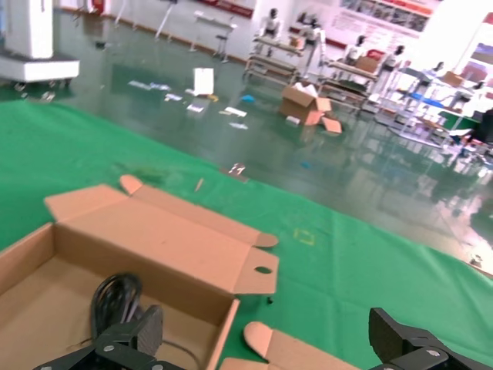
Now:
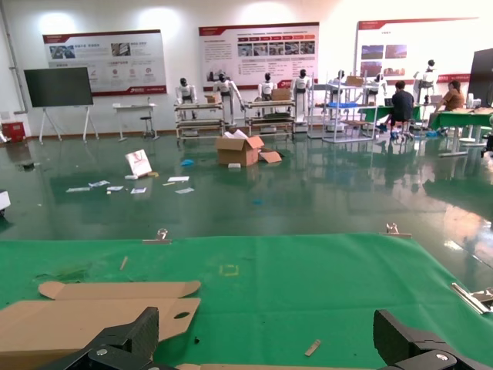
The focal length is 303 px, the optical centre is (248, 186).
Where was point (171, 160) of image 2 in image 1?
[230, 90]
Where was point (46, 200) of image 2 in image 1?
[107, 84]
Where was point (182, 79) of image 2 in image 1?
[274, 10]
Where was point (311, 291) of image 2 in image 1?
[388, 296]
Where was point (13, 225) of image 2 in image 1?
[74, 96]
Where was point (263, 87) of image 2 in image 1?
[351, 50]
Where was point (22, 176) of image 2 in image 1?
[91, 52]
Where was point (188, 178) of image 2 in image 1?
[245, 114]
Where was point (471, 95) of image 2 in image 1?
out of view
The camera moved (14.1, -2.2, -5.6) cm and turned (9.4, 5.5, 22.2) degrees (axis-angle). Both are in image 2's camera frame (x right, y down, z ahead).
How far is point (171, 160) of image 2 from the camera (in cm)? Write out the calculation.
Same point in image 1: (230, 90)
Lens distortion: small
With the camera's turn undone = (230, 90) rotated by (-9.4, -5.5, -22.2) degrees = (177, 159)
Parallax in x = 177 - 171 = 6 px, too small to triangulate
Depth ≈ 493.2 cm
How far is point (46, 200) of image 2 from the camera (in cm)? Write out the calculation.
Same point in image 1: (107, 84)
Lens distortion: small
With the camera's turn undone = (107, 84) rotated by (-9.4, -5.5, -22.2) degrees = (55, 199)
Parallax in x = 55 - 46 = 9 px, too small to triangulate
Depth ≈ 336.7 cm
